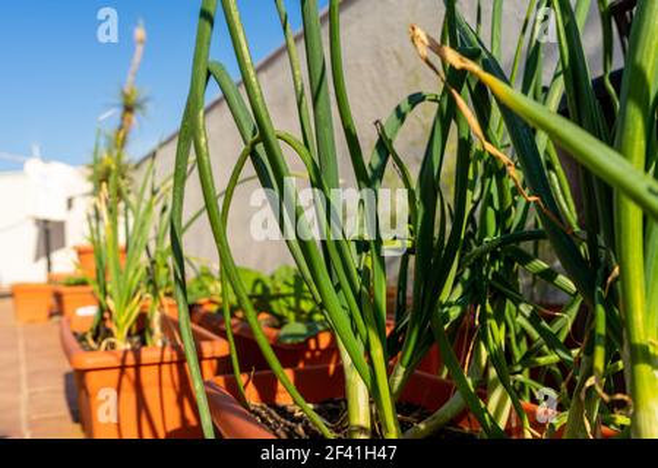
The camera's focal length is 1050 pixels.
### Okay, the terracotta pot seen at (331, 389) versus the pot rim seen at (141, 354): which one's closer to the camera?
the terracotta pot

